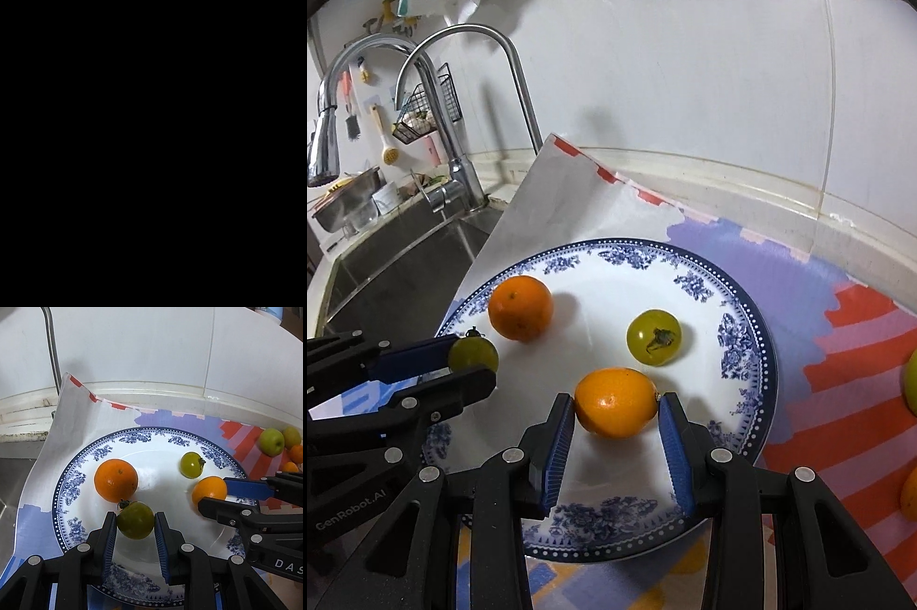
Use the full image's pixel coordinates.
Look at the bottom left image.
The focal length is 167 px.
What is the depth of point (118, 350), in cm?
21.9
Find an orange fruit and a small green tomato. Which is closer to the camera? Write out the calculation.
Orange fruit: at (209, 490), depth ≈ 13.7 cm
Small green tomato: at (190, 465), depth ≈ 17.0 cm
Compare the depths: 13.7 < 17.0
Closer: orange fruit
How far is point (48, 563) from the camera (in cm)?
6.7
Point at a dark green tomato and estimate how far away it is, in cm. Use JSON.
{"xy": [135, 525], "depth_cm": 11.2}
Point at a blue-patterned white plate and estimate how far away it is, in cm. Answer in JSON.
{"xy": [72, 480], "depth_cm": 17.0}
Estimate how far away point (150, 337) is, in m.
0.198
